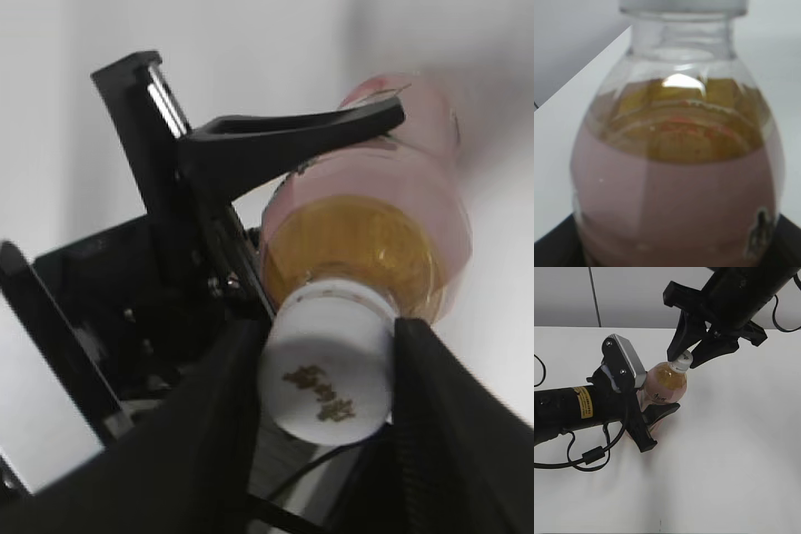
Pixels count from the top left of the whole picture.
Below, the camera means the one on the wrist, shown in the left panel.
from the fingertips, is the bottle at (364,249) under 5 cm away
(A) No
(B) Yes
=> (B)
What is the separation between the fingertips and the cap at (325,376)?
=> 5 mm
